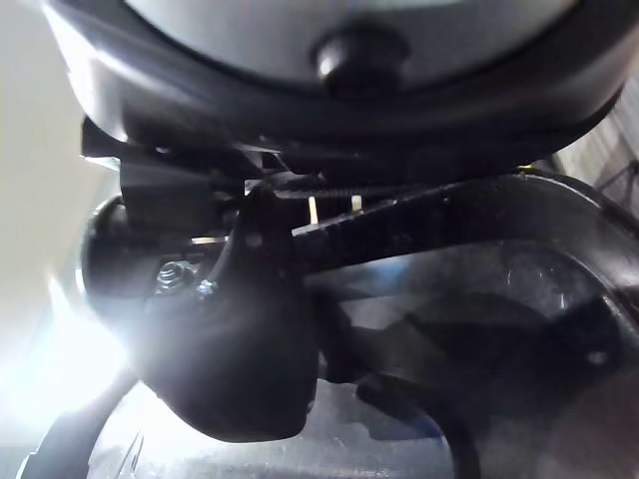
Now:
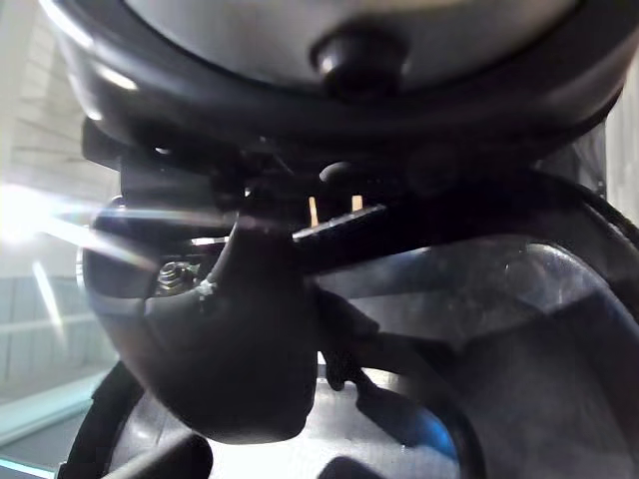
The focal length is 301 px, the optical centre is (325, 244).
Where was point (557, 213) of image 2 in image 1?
moved
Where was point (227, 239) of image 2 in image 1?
moved
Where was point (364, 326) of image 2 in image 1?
moved
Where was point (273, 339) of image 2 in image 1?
on the gripper
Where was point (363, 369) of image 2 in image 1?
moved
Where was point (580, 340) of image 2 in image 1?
moved
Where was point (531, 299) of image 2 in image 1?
moved
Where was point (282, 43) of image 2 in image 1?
moved
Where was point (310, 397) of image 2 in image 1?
on the gripper
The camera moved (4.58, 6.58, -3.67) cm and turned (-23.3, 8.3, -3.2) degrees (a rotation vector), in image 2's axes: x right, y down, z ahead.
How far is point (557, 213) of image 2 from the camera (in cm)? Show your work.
In image 1: it moved, so can't triangulate
Estimated depth: about 9.3 cm
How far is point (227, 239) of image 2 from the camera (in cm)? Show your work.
In image 1: it moved, so can't triangulate
Estimated depth: about 6.0 cm
